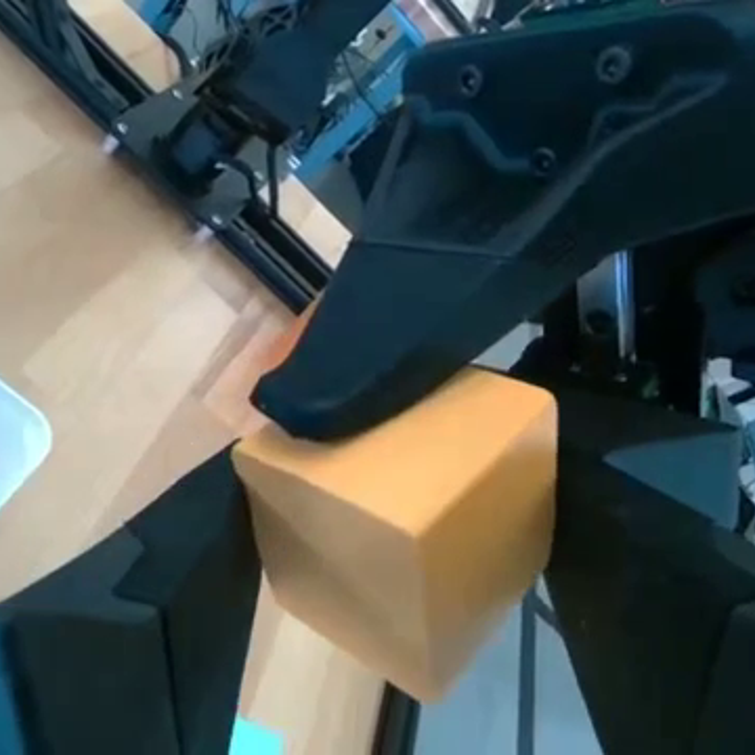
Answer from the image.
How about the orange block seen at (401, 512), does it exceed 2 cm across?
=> Yes
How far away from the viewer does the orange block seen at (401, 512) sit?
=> 79 mm
